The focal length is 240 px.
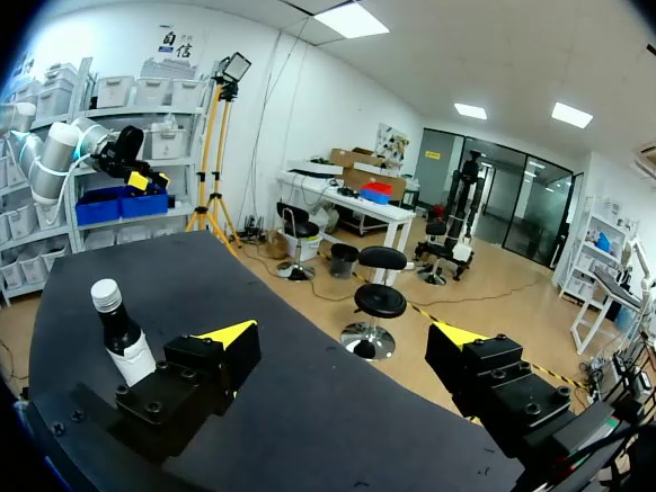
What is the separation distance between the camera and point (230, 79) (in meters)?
1.35

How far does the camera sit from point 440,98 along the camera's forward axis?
3.06 m

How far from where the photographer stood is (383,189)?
79.70 inches

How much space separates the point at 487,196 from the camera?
405.4 centimetres

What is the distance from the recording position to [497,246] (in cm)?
407.2

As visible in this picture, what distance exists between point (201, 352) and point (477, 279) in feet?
10.30

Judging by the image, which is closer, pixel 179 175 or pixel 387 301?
pixel 387 301

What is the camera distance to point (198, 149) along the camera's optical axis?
1620 millimetres

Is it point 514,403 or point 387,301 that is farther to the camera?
point 387,301

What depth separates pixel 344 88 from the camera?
2.78m

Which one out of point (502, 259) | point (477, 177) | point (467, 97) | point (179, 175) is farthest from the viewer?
point (502, 259)

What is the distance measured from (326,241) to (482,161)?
12.519 feet

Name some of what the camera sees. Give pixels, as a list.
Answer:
- bottle (121, 339)

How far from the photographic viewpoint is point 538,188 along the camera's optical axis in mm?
3179

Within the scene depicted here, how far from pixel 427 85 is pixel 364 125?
3.976 feet

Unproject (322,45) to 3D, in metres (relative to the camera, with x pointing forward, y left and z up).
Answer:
(2.144, 0.125, 2.461)

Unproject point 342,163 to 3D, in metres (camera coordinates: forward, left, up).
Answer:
(2.999, -0.174, 1.085)

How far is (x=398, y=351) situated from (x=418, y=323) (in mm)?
403
